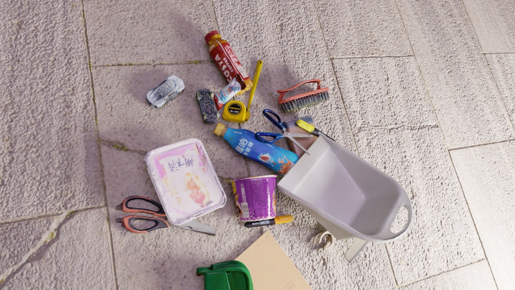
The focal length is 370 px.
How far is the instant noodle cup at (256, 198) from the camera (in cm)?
85.2
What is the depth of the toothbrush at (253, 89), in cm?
98.3
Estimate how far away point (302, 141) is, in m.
0.96
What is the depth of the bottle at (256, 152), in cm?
90.8
